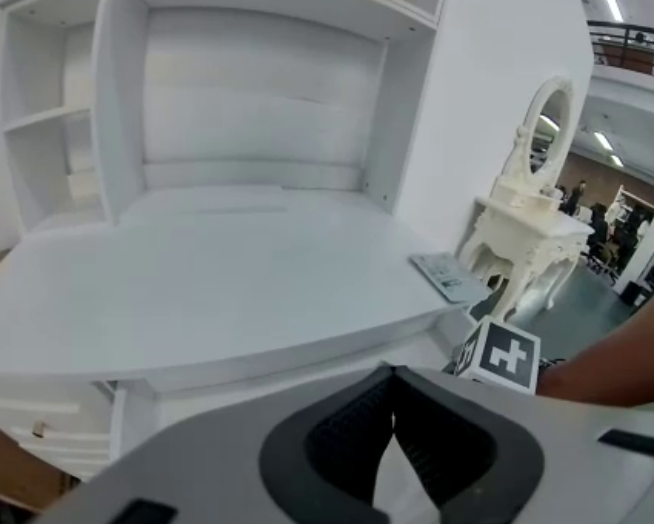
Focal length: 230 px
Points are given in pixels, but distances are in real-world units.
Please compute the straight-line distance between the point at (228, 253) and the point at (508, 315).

About 181.9 centimeters.

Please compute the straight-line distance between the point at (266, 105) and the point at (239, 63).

About 14.0 centimeters.

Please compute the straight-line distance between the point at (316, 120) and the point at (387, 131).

About 22.0 centimeters.

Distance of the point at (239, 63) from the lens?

About 52.0 centimeters.

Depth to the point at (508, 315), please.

About 136.2 centimeters.

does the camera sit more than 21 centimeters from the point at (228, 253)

Yes.

